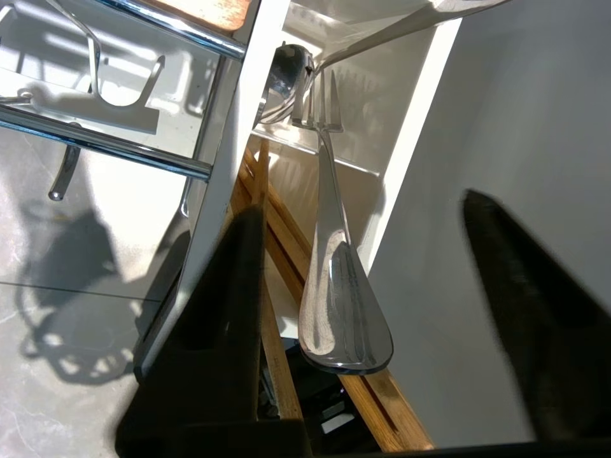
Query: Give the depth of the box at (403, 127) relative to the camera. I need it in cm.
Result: approximately 16.9 centimeters
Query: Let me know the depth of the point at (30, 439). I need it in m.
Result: approximately 0.770 meters
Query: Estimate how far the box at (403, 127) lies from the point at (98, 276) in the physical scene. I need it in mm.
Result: approximately 684 millimeters
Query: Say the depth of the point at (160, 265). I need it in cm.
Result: approximately 74.0 centimeters
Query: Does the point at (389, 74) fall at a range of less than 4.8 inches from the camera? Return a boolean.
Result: false
